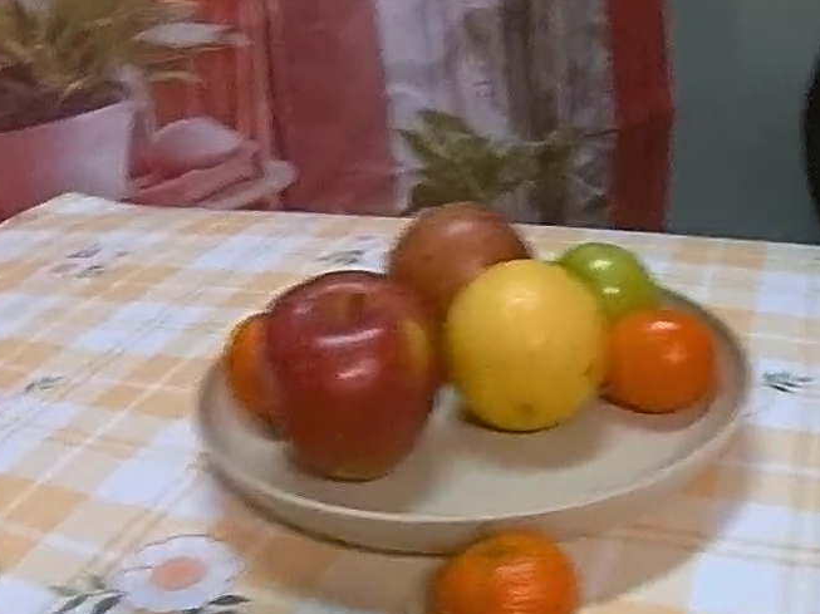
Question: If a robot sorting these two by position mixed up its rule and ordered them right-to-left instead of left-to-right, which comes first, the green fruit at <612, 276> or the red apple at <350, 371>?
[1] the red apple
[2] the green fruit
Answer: 2

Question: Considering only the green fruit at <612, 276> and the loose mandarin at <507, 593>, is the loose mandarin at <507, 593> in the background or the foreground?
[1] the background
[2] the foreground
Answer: 2

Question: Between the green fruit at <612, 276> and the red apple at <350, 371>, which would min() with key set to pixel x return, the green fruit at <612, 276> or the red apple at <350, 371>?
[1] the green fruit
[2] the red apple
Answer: 2

